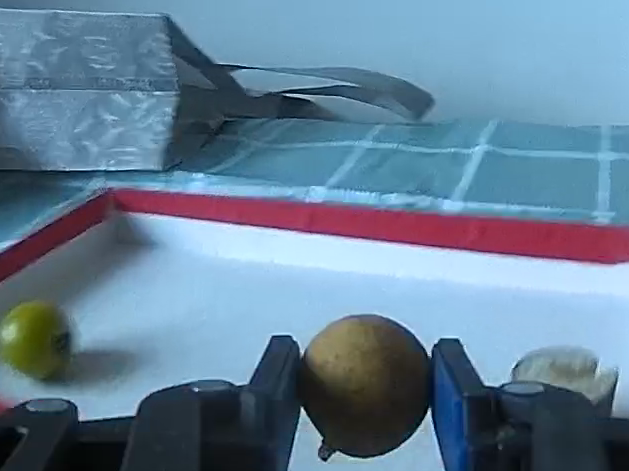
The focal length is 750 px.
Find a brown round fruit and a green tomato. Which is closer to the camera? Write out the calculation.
Brown round fruit: at (365, 368), depth ≈ 12.4 cm
Green tomato: at (31, 337), depth ≈ 28.4 cm
Comparison: 12.4 < 28.4
Closer: brown round fruit
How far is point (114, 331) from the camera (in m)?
0.337
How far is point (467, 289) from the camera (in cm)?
34.9
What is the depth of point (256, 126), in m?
0.627
